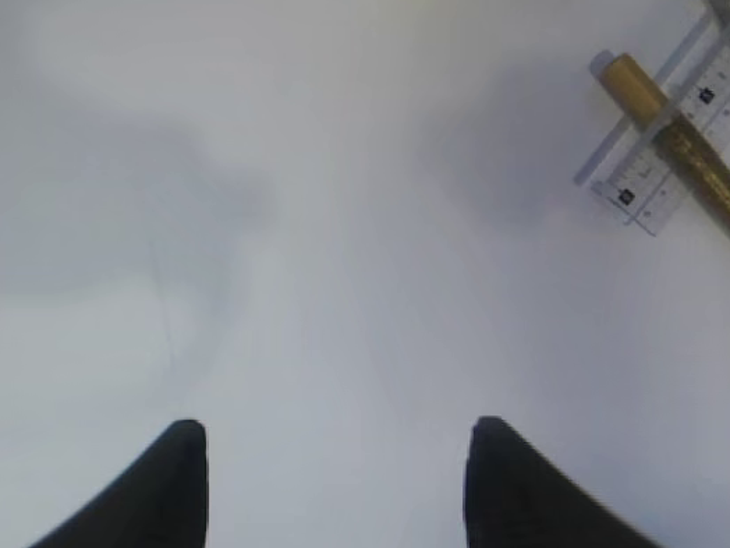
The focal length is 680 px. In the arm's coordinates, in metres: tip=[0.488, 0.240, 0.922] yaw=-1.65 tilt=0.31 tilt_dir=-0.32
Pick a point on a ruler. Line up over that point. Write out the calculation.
Ruler: at (705, 77)
Going straight down, the gripper lands at: (301, 339)
Error right in the image ≈ 0.157 m
Error up in the image ≈ 0.106 m
Image right, in the arm's axes = (cos(yaw), sin(yaw)) = (cos(-1.65), sin(-1.65)) = (-0.079, -0.997)
Image up, in the arm's axes = (-sin(yaw), cos(yaw)) = (0.997, -0.079)
Move = error right * image right + error up * image up = 0.157 * (-0.079, -0.997) + 0.106 * (0.997, -0.079) = (0.093, -0.165) m
Goal = tip + move = (0.488, 0.240) + (0.093, -0.165) = (0.581, 0.075) m
Distance to move = sqrt(0.093^2 + (-0.165)^2) = 0.189 m
Lined up to begin with (within 0.02 m)? 0.189 >= 0.02, so no
